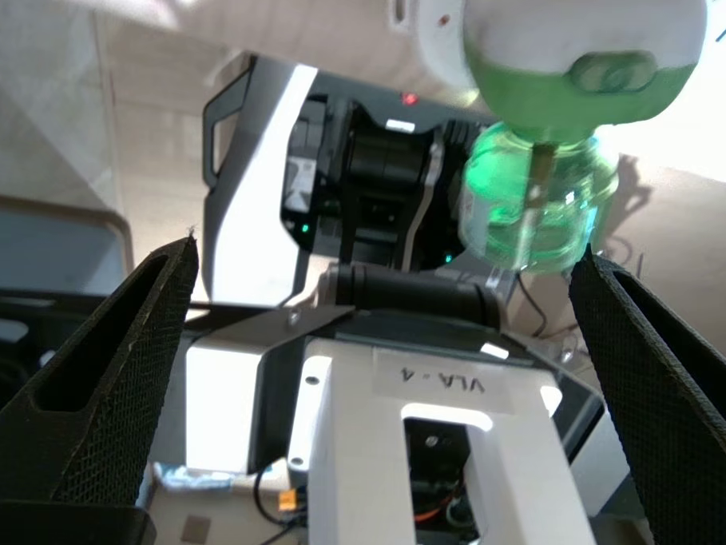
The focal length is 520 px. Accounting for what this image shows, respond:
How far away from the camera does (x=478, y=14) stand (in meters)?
0.13

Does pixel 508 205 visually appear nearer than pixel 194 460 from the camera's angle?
Yes

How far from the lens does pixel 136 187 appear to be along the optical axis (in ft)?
3.78

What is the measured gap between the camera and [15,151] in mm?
1105

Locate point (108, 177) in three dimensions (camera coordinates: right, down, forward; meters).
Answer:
(-0.565, -0.211, 1.137)

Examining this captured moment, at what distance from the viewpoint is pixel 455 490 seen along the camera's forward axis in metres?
0.46

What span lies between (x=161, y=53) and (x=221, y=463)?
82.7 centimetres

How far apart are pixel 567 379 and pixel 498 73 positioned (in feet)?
1.10

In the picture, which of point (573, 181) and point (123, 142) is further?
point (123, 142)

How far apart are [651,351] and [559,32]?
68mm

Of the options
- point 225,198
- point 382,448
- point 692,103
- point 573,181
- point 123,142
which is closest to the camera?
point 573,181

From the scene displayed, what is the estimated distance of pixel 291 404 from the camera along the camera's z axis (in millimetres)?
403

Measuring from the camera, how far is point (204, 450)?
0.41 m

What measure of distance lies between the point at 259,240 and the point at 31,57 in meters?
0.58

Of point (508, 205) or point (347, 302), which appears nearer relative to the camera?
point (508, 205)

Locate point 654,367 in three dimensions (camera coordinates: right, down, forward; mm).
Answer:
(56, 18, 103)

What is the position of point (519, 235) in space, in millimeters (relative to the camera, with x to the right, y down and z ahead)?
(46, -11, 159)

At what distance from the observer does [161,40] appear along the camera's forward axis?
37.44 inches

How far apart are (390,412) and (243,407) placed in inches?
4.53

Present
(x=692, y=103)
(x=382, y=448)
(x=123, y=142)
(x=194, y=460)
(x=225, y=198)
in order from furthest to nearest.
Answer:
(x=123, y=142)
(x=225, y=198)
(x=194, y=460)
(x=382, y=448)
(x=692, y=103)

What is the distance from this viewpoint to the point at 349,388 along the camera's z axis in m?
0.35

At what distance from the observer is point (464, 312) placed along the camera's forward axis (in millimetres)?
479

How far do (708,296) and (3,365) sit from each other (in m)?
1.43
